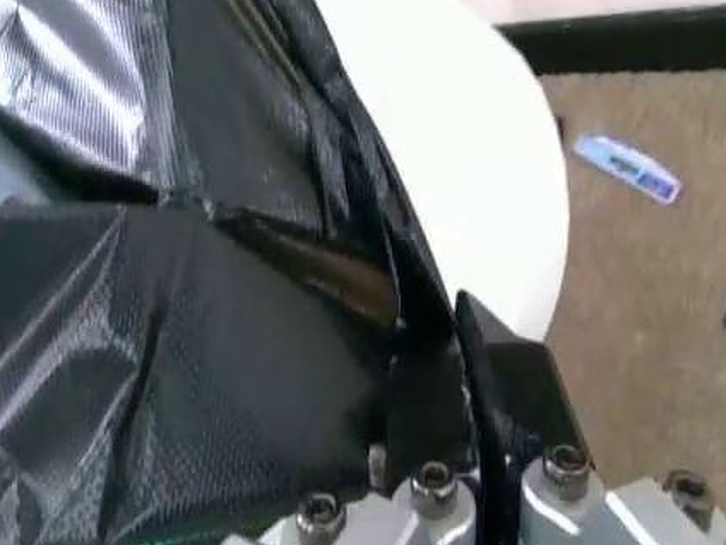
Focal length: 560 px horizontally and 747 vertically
Prompt: depth of point <641, 227>
Measure in centimeters. Leave out the unit.
Response: 48.6

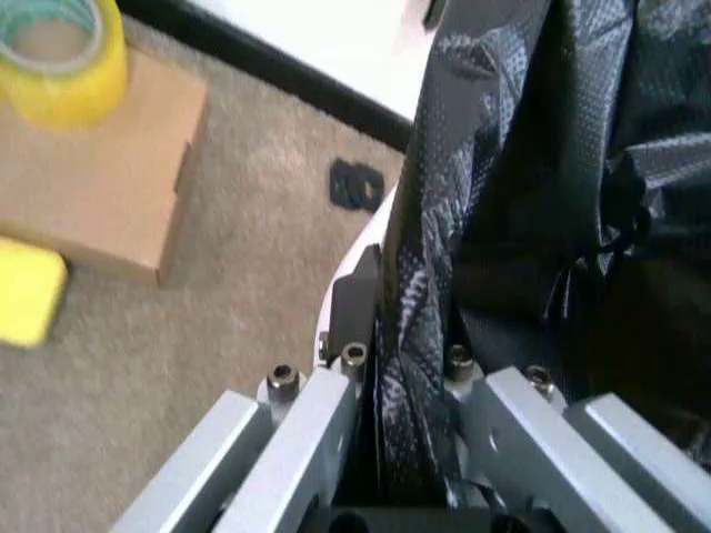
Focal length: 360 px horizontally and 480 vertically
Prompt: depth of point <216, 301>
Measure in centimeters. Leave out the unit.
Response: 42.3

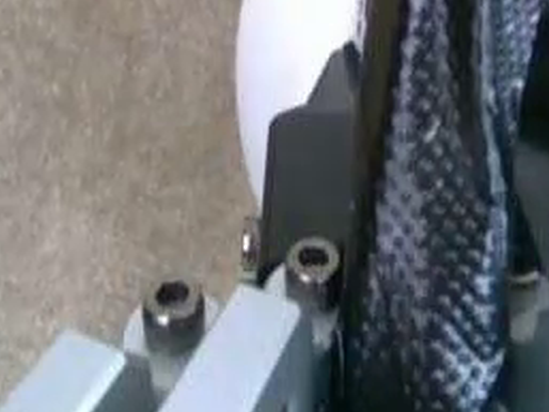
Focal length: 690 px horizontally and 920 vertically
Prompt: depth of point <370, 261>
Measure in centimeters. Leave out the unit.
Response: 8.6

